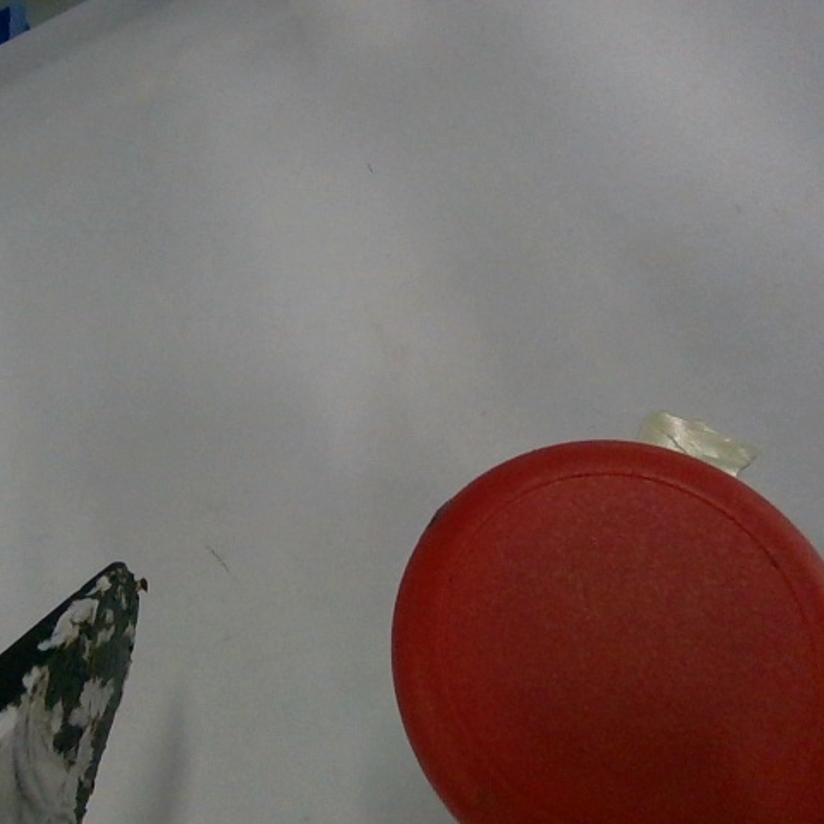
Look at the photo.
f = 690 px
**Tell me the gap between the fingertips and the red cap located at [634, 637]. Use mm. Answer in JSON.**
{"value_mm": 40}

